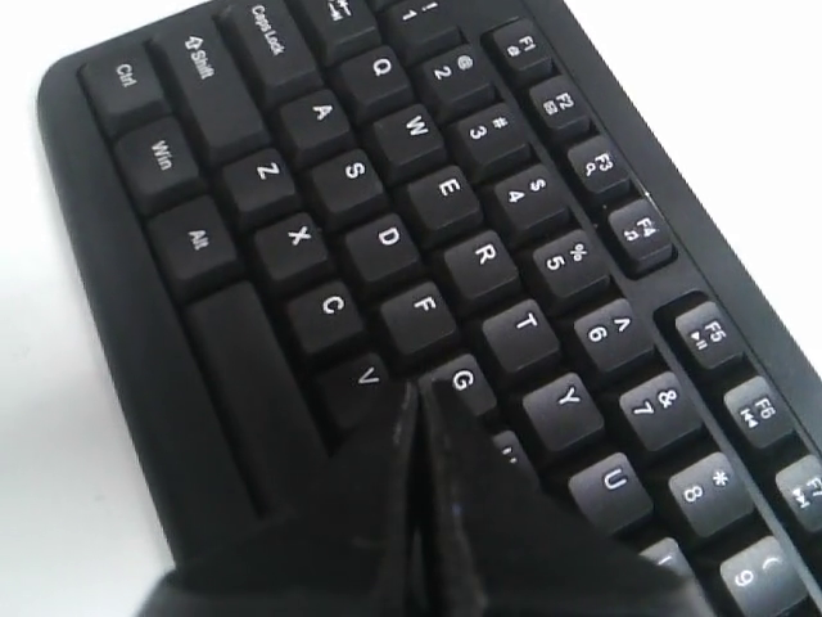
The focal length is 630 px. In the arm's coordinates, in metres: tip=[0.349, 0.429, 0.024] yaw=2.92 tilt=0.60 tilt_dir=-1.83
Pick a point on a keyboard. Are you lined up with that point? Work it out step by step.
Keyboard: at (326, 199)
Going straight down, the gripper lands at: (413, 457)
Error right in the image: about -0.021 m
Error up in the image: about 0.059 m
Image right, in the arm's axes = (cos(yaw), sin(yaw)) = (cos(2.92), sin(2.92)) = (-0.976, 0.220)
Image up, in the arm's axes = (-sin(yaw), cos(yaw)) = (-0.220, -0.976)
Move = error right * image right + error up * image up = -0.021 * (-0.976, 0.220) + 0.059 * (-0.220, -0.976) = (0.008, -0.062) m
Goal = tip + move = (0.349, 0.429) + (0.008, -0.062) = (0.357, 0.367) m
Distance to move = sqrt(0.008^2 + (-0.062)^2) = 0.063 m
Lined up (within 0.02 m)? 0.063 >= 0.02, so no
